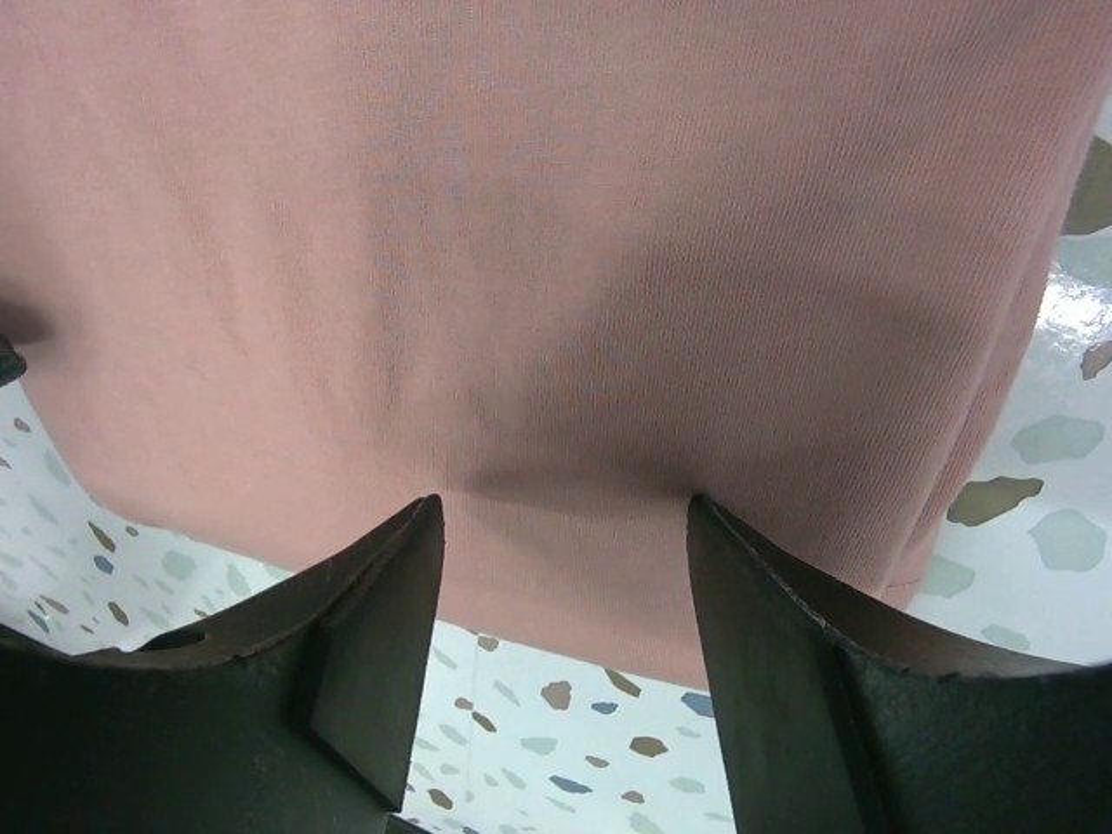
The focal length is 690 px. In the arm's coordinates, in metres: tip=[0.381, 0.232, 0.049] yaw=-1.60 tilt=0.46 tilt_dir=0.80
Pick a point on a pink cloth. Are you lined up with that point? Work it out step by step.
Pink cloth: at (569, 264)
Going straight down, the gripper lands at: (576, 487)
Offset right in the picture ≈ -0.003 m
Offset up in the picture ≈ 0.052 m
Picture right, in the arm's axes = (cos(yaw), sin(yaw)) = (cos(-1.60), sin(-1.60)) = (-0.029, -1.000)
Picture up, in the arm's axes = (-sin(yaw), cos(yaw)) = (1.000, -0.029)
Move = offset right × picture right + offset up × picture up = -0.003 × (-0.029, -1.000) + 0.052 × (1.000, -0.029) = (0.052, 0.001) m
Target = tip + move = (0.381, 0.232) + (0.052, 0.001) = (0.433, 0.233) m
Distance to move = √(0.052² + 0.001²) = 0.052 m
Lined up (within 0.02 m)? 0.052 ≥ 0.02, so no
